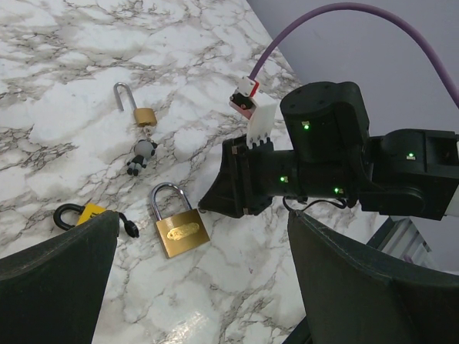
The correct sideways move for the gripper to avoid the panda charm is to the right.
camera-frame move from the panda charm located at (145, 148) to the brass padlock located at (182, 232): 0.05 m to the right, 0.11 m down and 0.02 m back
